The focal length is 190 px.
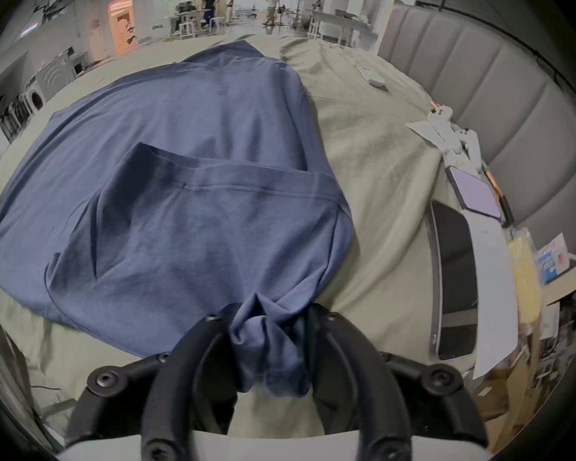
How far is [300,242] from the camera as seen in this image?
0.403 ft

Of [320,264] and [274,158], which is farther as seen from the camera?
[274,158]

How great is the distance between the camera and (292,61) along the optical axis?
313 millimetres

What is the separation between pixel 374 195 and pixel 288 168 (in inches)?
3.34

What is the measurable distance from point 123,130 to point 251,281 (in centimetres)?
25.6

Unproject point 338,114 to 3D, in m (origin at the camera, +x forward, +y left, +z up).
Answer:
(0.220, -0.070, 0.153)

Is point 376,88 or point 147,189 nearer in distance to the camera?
point 147,189

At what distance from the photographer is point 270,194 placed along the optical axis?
134mm

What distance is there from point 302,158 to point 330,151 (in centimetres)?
4.1

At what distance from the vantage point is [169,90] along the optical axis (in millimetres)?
213

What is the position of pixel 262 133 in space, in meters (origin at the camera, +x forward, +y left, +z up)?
(0.168, 0.024, 0.094)

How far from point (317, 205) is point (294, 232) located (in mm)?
26

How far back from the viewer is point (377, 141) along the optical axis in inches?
8.17

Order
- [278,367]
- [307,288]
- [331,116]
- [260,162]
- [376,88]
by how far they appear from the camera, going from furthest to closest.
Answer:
1. [376,88]
2. [331,116]
3. [260,162]
4. [307,288]
5. [278,367]

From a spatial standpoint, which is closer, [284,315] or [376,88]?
[284,315]

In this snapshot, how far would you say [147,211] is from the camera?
122 millimetres

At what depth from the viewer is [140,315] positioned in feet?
0.30

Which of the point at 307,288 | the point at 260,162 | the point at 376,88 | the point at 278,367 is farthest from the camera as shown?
the point at 376,88

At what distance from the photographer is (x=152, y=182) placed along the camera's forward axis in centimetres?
13.0

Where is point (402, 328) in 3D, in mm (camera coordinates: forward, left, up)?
(115, -87, -73)

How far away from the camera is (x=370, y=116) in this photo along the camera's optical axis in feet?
0.78

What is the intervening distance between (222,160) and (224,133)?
0.05 m

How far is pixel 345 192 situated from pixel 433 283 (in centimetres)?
11.5
